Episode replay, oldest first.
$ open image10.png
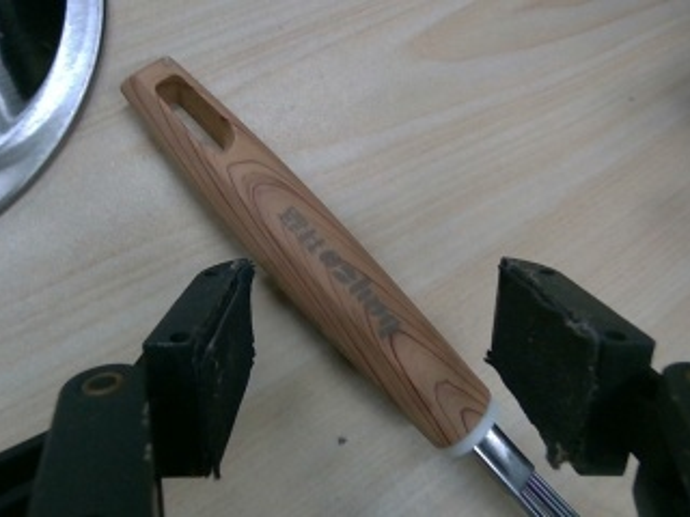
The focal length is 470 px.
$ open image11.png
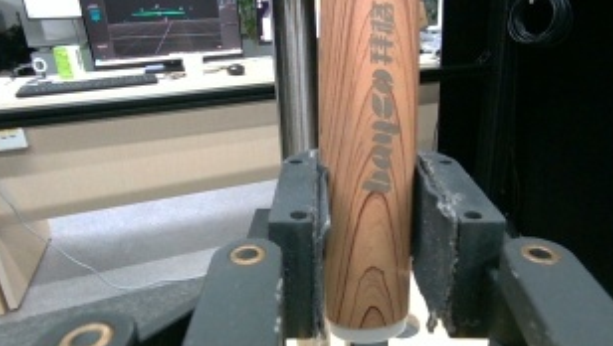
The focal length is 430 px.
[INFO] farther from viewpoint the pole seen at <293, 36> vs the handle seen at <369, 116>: The pole
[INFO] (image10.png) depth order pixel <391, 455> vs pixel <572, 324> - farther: Pixel <391, 455>
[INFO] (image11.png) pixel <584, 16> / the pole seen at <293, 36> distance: 1150 millimeters
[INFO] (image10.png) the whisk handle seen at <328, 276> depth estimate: 117 millimeters
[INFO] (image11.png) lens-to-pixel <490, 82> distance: 1281 millimeters
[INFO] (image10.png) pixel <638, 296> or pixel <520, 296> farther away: Pixel <638, 296>
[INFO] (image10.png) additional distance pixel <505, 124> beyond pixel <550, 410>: 80 millimeters
